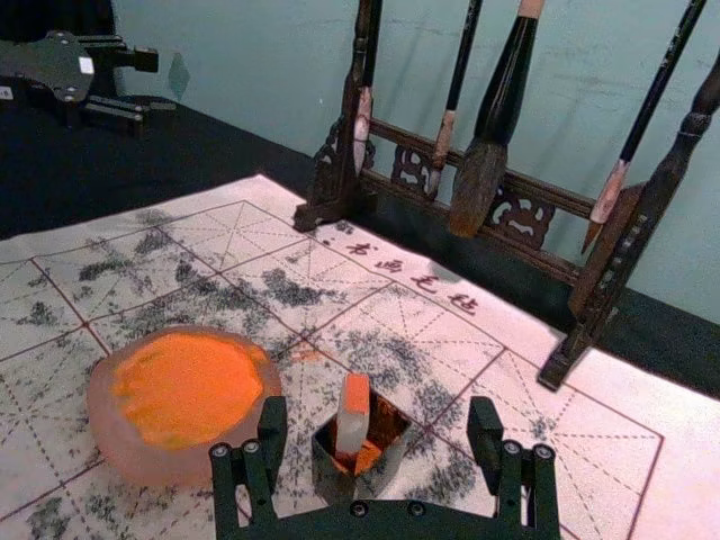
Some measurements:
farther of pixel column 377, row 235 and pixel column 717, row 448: Pixel column 377, row 235.
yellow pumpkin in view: No.
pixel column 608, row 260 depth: 26.8cm.
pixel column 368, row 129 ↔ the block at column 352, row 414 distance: 27.9cm.
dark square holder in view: Yes.
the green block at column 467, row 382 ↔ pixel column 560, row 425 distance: Not in the image.
